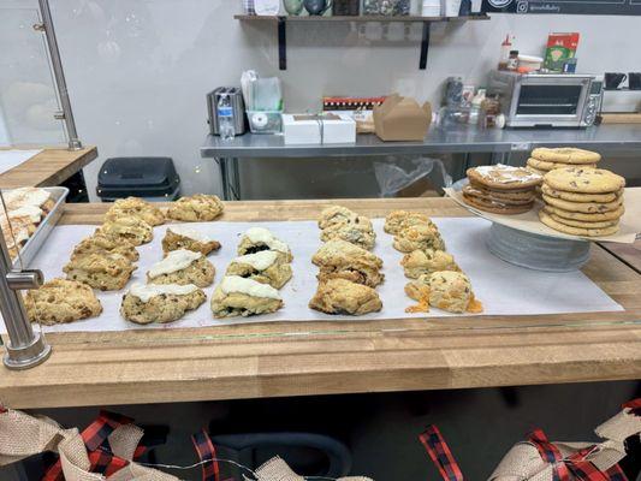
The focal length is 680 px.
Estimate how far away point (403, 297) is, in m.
1.583
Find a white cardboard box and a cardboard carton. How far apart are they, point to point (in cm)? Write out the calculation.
White cardboard box: at (319, 129), depth ≈ 278.1 cm
Cardboard carton: at (402, 119), depth ≈ 279.7 cm
Offset across the image ≈ 34.4 cm
Depth offset = 279.7 - 278.1 = 1.6 cm
Total distance = sqrt(offset across the image^2 + depth offset^2) = sqrt(34.4^2 + 1.6^2) = 34.4 cm
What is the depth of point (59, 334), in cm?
147.9
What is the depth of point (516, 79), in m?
2.944
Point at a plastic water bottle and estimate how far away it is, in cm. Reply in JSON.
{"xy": [225, 118], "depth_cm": 288.3}
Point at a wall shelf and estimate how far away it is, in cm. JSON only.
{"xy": [303, 19], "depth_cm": 300.7}
